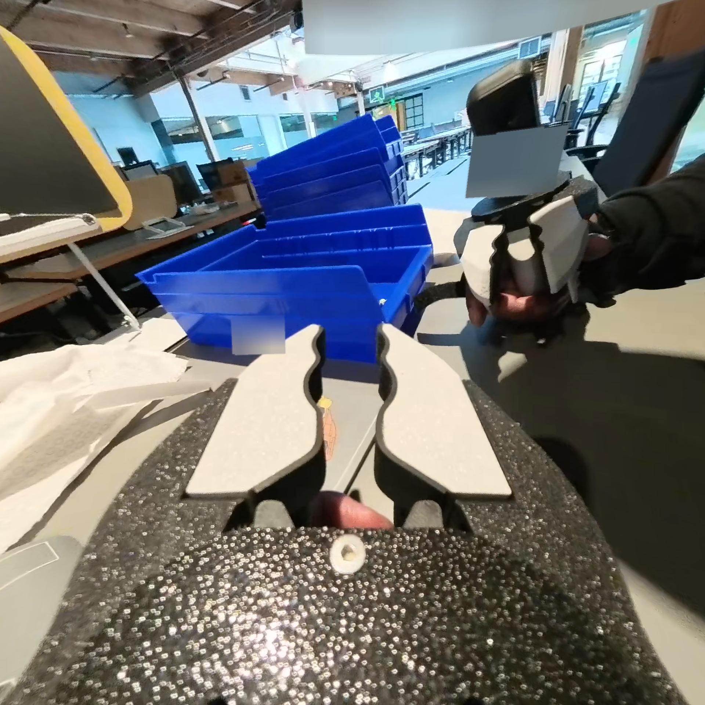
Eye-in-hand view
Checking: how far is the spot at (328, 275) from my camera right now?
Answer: 24 centimeters
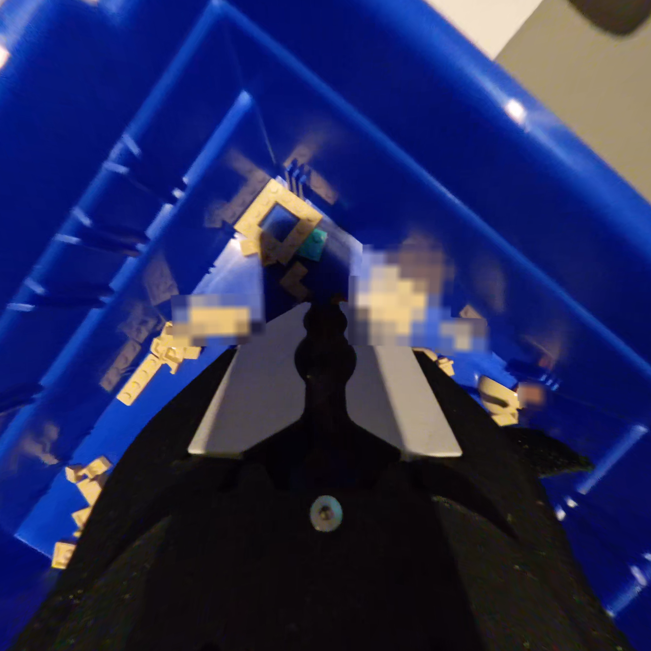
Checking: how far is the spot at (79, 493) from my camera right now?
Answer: 16 centimeters
